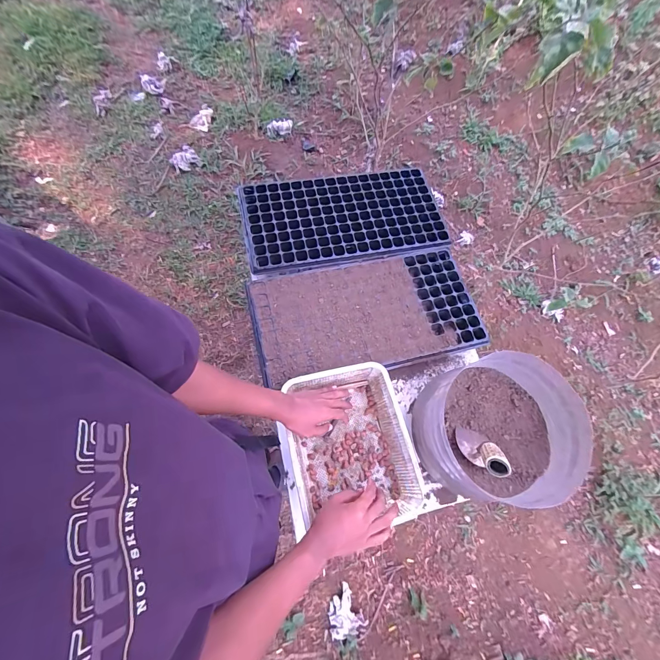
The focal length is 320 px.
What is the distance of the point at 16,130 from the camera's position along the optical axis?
76.52 inches

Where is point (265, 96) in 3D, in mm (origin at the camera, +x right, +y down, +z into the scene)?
(-453, -1638, 2264)

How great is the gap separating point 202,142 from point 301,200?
1610mm

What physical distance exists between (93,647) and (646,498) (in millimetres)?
1882

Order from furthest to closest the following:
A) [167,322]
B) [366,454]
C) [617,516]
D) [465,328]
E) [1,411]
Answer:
1. [617,516]
2. [465,328]
3. [366,454]
4. [167,322]
5. [1,411]

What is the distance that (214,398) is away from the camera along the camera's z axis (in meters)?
0.439

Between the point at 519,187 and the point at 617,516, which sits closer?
the point at 617,516

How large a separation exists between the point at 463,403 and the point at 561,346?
1.298 meters

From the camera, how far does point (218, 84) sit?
229.5 centimetres

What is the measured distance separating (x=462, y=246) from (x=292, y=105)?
158.0cm

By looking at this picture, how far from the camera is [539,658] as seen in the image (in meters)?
1.122

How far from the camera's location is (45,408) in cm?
18.1

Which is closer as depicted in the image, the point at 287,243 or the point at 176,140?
the point at 287,243

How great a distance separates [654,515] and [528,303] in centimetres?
101.8

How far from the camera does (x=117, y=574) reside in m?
0.189

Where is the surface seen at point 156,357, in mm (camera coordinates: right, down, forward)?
(-162, 26, 303)

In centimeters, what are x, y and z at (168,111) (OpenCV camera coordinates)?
(-106.3, -143.8, 212.0)

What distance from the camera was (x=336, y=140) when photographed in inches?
85.82

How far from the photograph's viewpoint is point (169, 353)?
0.316 metres

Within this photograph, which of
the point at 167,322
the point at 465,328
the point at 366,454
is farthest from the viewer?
the point at 465,328

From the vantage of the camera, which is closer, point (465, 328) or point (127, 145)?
point (465, 328)

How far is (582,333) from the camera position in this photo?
1.694 metres

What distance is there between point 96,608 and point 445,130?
2688 millimetres
